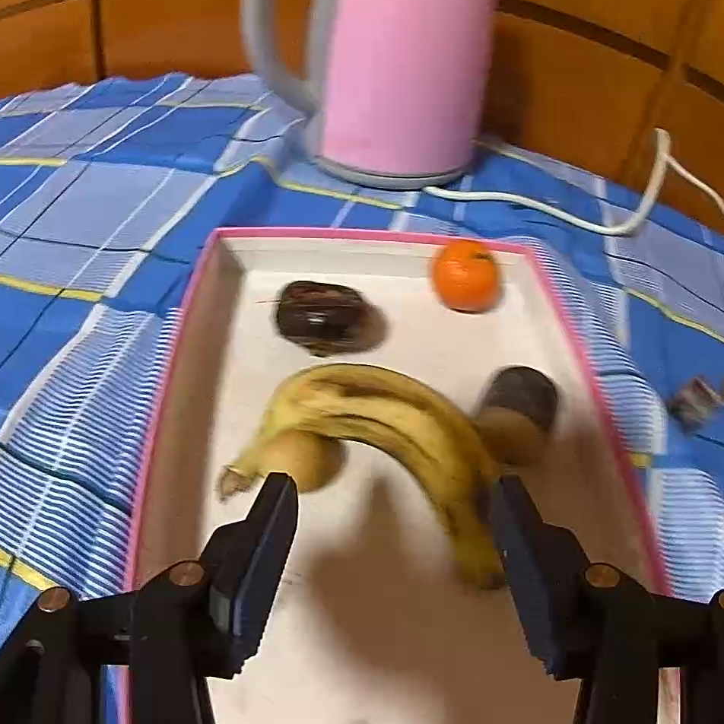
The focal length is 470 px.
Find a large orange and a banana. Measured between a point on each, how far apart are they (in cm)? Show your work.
Large orange: at (465, 271), depth ≈ 24.0 cm
Banana: at (372, 405), depth ≈ 18.3 cm
Difference across the image ≈ 7.9 cm
Depth difference = 24.0 - 18.3 = 5.7 cm
Total distance = sqrt(difference across the image^2 + depth difference^2) = sqrt(7.9^2 + 5.7^2) = 9.7 cm
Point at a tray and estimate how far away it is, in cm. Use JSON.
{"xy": [393, 690], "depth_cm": 13.3}
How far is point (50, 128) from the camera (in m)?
0.399
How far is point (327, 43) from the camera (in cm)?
26.8
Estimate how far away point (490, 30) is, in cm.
28.1
